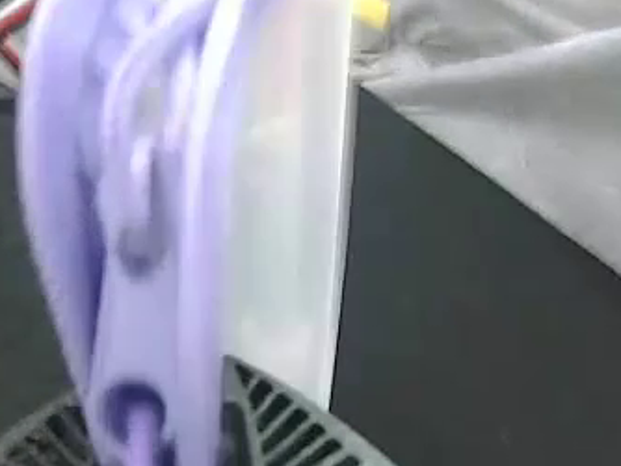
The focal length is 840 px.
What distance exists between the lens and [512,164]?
594 millimetres

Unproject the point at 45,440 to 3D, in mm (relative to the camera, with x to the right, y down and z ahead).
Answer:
(-34, 27, 107)

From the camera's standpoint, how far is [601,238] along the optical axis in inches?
22.92

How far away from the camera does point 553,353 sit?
46.2 centimetres

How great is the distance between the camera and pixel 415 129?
1.817ft

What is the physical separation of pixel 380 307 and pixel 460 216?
99 mm

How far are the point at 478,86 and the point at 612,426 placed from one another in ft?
0.850

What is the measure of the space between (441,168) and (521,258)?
0.076m

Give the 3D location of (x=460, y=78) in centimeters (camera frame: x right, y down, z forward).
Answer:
(10.5, -10.9, 60.7)

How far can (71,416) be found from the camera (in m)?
0.113

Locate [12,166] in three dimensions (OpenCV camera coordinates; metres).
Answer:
(-0.154, -0.035, 0.423)

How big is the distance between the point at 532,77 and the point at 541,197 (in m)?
0.082

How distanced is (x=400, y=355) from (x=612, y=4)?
25.9 cm

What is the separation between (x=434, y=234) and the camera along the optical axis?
0.493 m

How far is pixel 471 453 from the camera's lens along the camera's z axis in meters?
0.403

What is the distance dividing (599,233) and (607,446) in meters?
0.195

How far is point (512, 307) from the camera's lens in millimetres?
475

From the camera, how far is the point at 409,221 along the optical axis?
49.4cm
